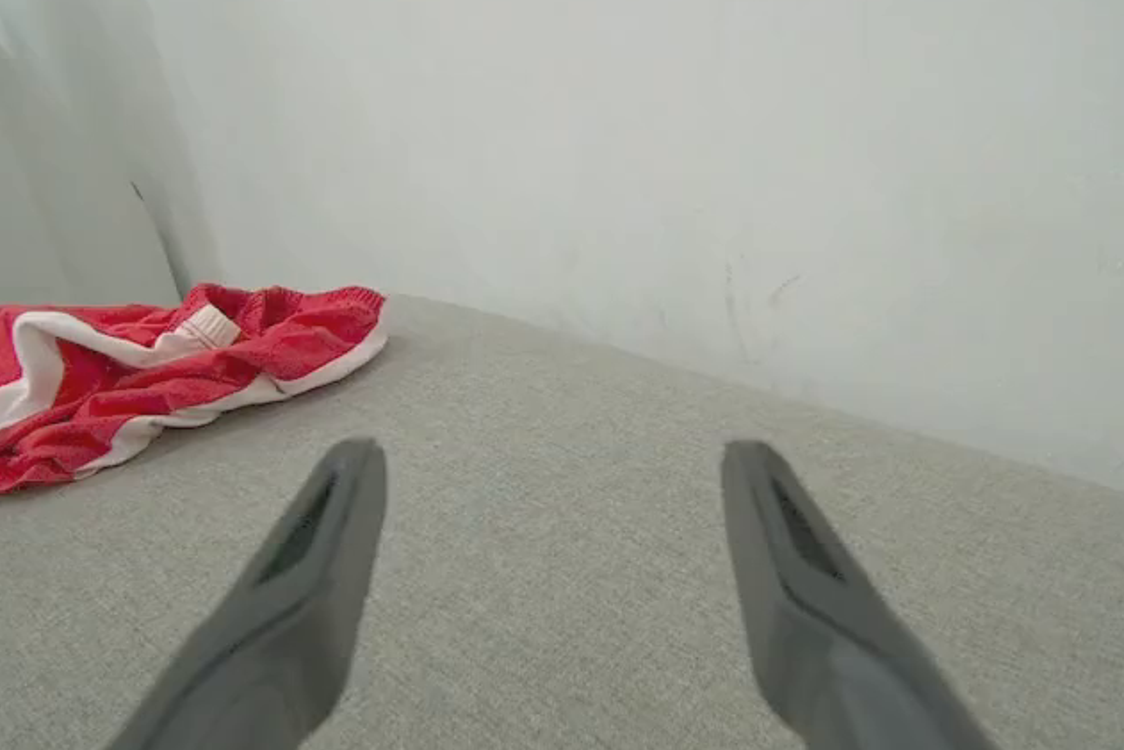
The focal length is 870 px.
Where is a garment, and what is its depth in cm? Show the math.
Location: (107, 387)
Edges: (27, 307), (75, 479)
Size in pixels = √((75 − 27)² + (479 − 307)²) = 179 px
Actual size ≈ 8.2 cm
Distance from the camera = focal length × actual size / size in pixels = 870 × 8.2 / 179 = 39.9 cm
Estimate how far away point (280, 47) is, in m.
0.80
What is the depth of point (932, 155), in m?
0.46
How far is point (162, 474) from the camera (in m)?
0.37
